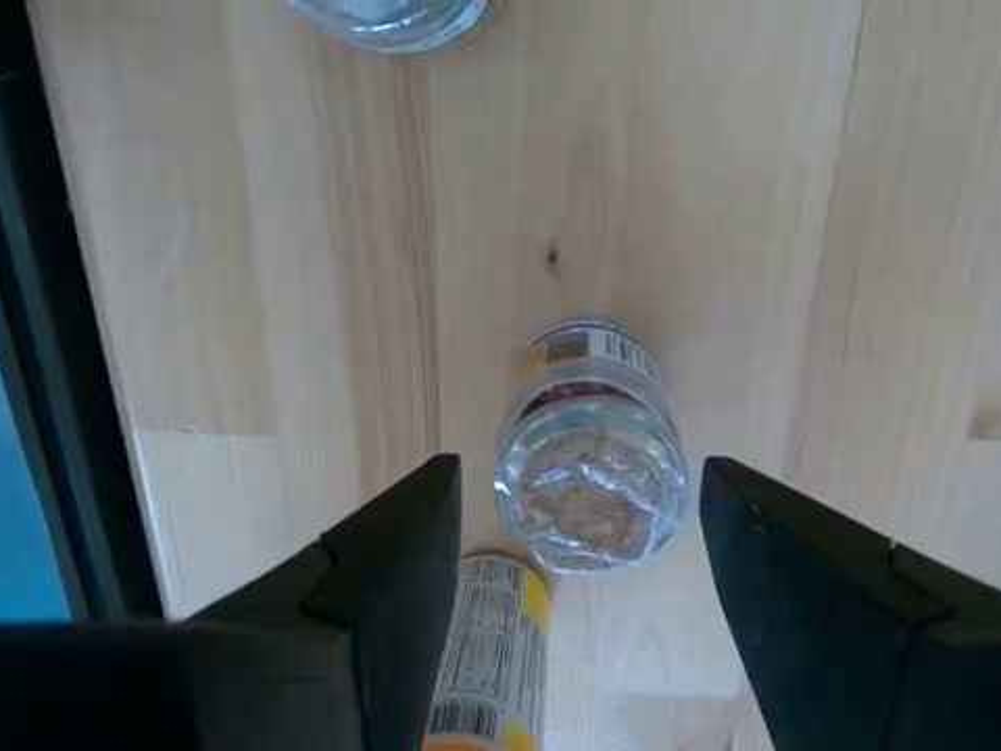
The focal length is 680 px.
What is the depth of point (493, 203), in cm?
16.5
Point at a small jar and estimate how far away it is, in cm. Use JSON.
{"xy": [591, 462], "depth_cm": 12.5}
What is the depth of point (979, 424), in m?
0.177
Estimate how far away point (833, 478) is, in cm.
18.5
